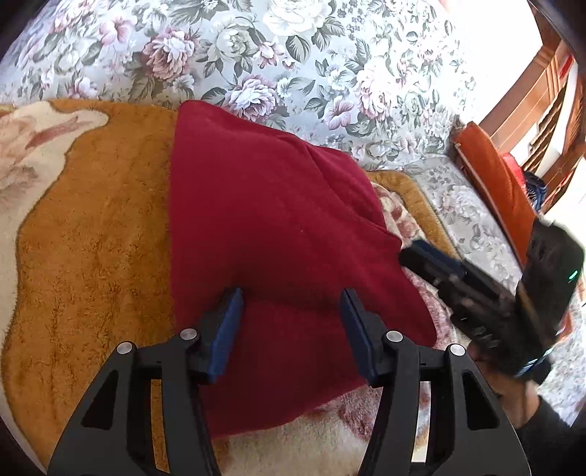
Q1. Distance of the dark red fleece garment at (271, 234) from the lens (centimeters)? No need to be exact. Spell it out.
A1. Thirteen centimetres.

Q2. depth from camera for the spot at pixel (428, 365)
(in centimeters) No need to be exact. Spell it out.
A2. Six centimetres.

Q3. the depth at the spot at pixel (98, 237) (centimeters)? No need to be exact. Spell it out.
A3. Twelve centimetres.

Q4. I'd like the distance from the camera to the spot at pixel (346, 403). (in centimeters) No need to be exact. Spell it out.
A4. Thirteen centimetres.

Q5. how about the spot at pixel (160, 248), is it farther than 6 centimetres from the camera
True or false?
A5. True.

